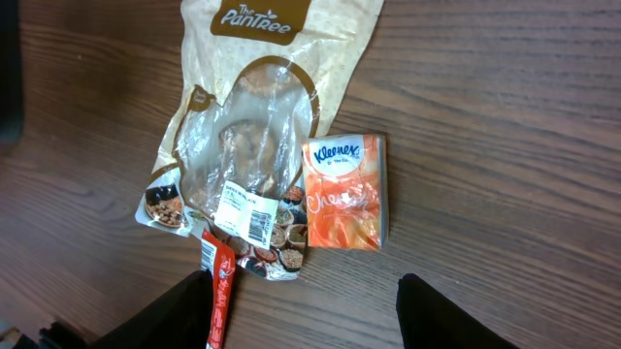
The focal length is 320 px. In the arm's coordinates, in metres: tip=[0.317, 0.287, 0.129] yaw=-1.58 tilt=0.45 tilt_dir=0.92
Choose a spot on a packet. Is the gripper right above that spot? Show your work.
Packet: pixel (345, 182)
Going straight down, the gripper lands at: (373, 202)
Gap right in the picture ≈ -0.018 m
Gap up in the picture ≈ 0.011 m
Picture right, in the arm's axes = (cos(yaw), sin(yaw)) = (cos(-1.58), sin(-1.58)) = (-0.009, -1.000)
Picture up, in the arm's axes = (-sin(yaw), cos(yaw)) = (1.000, -0.009)
Move = gap right × picture right + gap up × picture up = -0.018 × (-0.009, -1.000) + 0.011 × (1.000, -0.009) = (0.011, 0.018) m
Goal = tip + move = (0.317, 0.287) + (0.011, 0.018) = (0.328, 0.305) m
Distance to move = √(0.011² + 0.018²) = 0.021 m
Lined up (within 0.02 m)? 0.021 ≥ 0.02, so no
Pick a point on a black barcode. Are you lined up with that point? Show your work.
Black barcode: pixel (259, 219)
Going straight down, the gripper lands at: (373, 202)
Gap right in the picture ≈ -0.082 m
Gap up in the picture ≈ -0.021 m
Picture right, in the arm's axes = (cos(yaw), sin(yaw)) = (cos(-1.58), sin(-1.58)) = (-0.009, -1.000)
Picture up, in the arm's axes = (-sin(yaw), cos(yaw)) = (1.000, -0.009)
Move = gap right × picture right + gap up × picture up = -0.082 × (-0.009, -1.000) + (-0.021) × (1.000, -0.009) = (-0.020, 0.082) m
Goal = tip + move = (0.317, 0.287) + (-0.020, 0.082) = (0.297, 0.369) m
Distance to move = √((-0.020)² + 0.082²) = 0.084 m
Lined up (within 0.02 m)? 0.084 ≥ 0.02, so no
